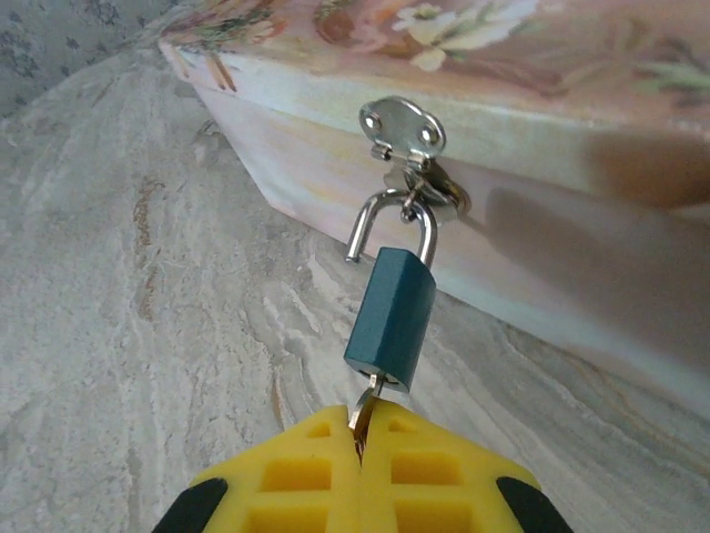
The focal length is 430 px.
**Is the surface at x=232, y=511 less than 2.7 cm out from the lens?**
nope

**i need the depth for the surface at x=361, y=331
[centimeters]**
Looks like 8.4 cm.

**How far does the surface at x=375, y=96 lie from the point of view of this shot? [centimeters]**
It's 9.4 cm away.

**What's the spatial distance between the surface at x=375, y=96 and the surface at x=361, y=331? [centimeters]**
Approximately 5.0 cm.

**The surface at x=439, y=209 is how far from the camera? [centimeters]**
10.8 cm, roughly.

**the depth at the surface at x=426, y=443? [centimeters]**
That's 7.4 cm.

